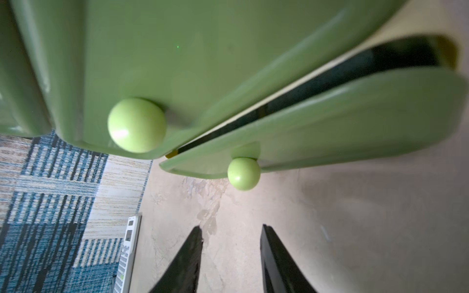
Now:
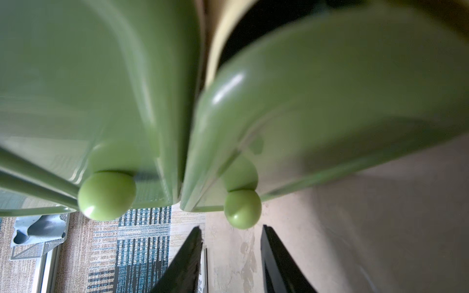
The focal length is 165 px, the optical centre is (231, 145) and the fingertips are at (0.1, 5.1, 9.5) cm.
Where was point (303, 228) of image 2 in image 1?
[278, 199]
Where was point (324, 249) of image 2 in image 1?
[294, 215]
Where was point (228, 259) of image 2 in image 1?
[176, 225]
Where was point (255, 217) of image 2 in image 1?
[254, 182]
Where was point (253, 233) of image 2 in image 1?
[220, 202]
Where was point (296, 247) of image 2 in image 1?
[266, 213]
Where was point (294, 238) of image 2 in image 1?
[267, 206]
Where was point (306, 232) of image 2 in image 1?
[280, 202]
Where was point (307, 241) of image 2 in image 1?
[280, 209]
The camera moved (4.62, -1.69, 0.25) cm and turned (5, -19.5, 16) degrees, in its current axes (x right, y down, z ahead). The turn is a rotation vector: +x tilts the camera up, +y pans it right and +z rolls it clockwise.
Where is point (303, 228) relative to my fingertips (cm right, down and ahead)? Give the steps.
Match in image 1: (278, 199)
Lens distortion: small
With the camera's turn undone = (278, 199) rotated by (-5, 19.5, -16) degrees = (371, 200)
Parallax in x = 371 - 303 = 68 px
Pixels from centre = 371 - 231 = 140 px
Depth = (focal length * move right - pixels from centre * move ahead) / parallax = (165 * 4.62 - 140 * 0.25) / 68 = (762.3 - 35) / 68 = 727.3 / 68 = 10.7 cm
Right of the camera ≈ 4.7 cm
Down from the camera ≈ 5.0 cm
Offset = (right, down, depth) - fingertips = (4.7, 5.0, 10.7) - (0.1, 5.1, 9.5) = (4.6, -0.1, 1.2) cm
Would closing now pinch that exact spot? maybe
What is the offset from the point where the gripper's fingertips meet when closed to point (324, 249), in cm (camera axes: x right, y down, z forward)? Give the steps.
Match in image 1: (294, 215)
Lens distortion: small
With the camera's turn undone = (294, 215) rotated by (-5, 19.5, -16) degrees = (403, 218)
Parallax in x = 403 - 324 = 79 px
Pixels from centre = 403 - 231 = 172 px
Depth = (focal length * move right - pixels from centre * move ahead) / parallax = (165 * 4.62 - 172 * 0.25) / 79 = (762.3 - 43) / 79 = 719.3 / 79 = 9.1 cm
Right of the camera ≈ 5.1 cm
Down from the camera ≈ 5.4 cm
Offset = (right, down, depth) - fingertips = (5.1, 5.4, 9.1) - (0.1, 5.1, 9.5) = (5.0, 0.3, -0.4) cm
Would closing now pinch that exact spot? no
